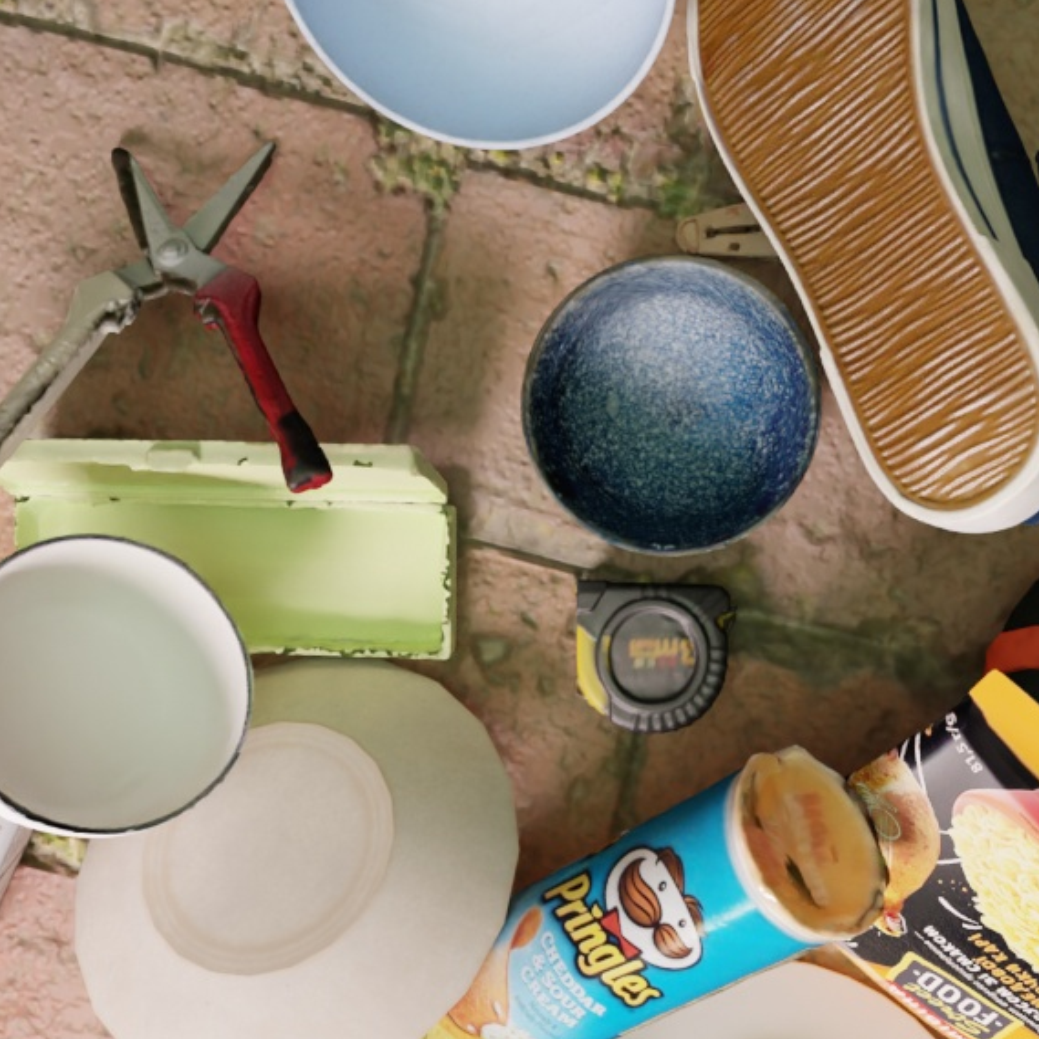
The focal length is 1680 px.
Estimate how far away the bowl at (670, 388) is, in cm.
66.2
